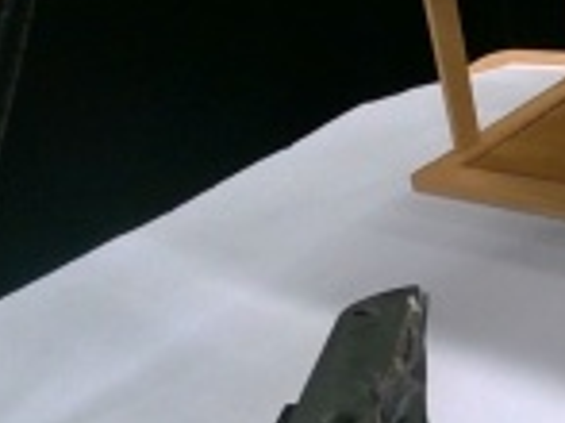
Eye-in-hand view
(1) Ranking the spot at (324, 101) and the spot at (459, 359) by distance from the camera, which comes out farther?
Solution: the spot at (324, 101)
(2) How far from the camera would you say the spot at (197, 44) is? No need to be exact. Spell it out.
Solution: one hundred thirty-six centimetres
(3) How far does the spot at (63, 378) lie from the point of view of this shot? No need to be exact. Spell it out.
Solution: forty-three centimetres
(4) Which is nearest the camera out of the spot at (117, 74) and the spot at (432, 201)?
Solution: the spot at (432, 201)
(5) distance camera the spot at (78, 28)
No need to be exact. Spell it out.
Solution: one hundred twenty-six centimetres
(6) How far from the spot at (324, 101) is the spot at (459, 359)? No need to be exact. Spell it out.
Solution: one hundred nineteen centimetres
